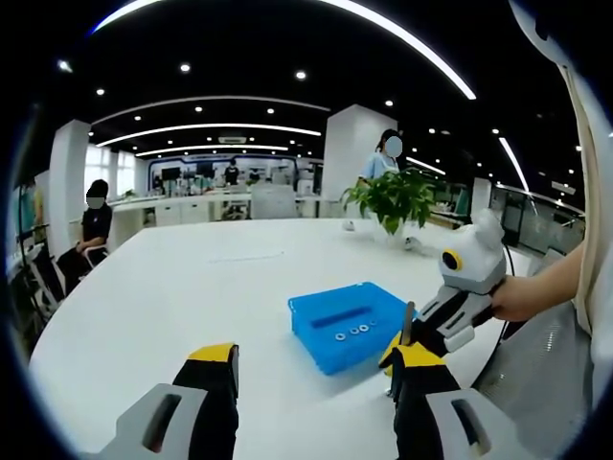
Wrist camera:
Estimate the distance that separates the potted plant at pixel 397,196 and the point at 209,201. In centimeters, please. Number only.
243.1

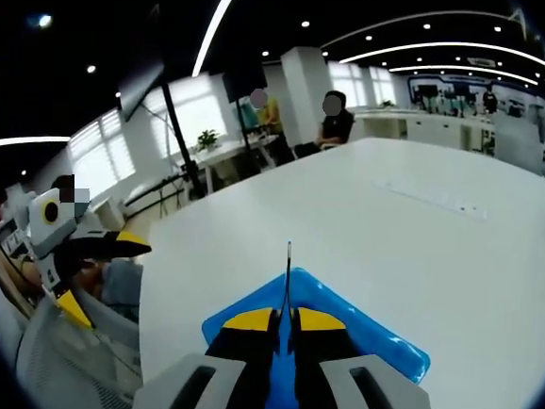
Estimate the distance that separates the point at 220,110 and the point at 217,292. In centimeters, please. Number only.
428.0

